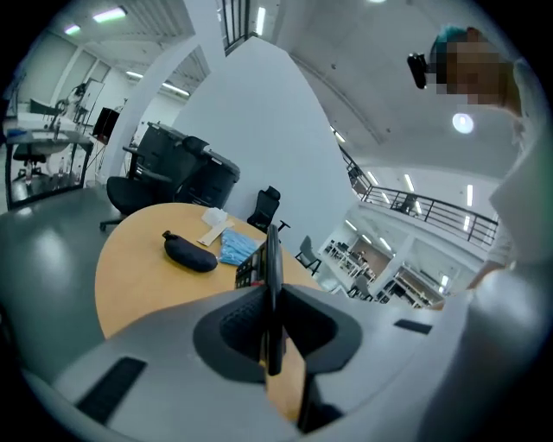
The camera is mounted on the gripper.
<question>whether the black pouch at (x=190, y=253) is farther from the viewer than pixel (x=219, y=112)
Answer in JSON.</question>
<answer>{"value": false}</answer>
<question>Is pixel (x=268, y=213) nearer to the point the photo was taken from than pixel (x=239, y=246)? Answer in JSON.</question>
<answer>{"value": false}</answer>
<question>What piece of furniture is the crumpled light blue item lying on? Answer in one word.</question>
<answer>Table</answer>
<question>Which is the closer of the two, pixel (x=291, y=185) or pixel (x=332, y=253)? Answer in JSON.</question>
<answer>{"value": "pixel (x=291, y=185)"}</answer>
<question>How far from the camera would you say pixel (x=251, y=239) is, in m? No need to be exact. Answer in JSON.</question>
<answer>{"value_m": 0.7}</answer>
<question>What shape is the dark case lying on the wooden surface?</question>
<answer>It is a rounded, elongated oval.</answer>
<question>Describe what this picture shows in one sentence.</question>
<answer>A gripper holds a dark object over a wooden table with a dark case and a light blue item on it, in a large white workspace with office chairs, an upper railing and a person at the right.</answer>
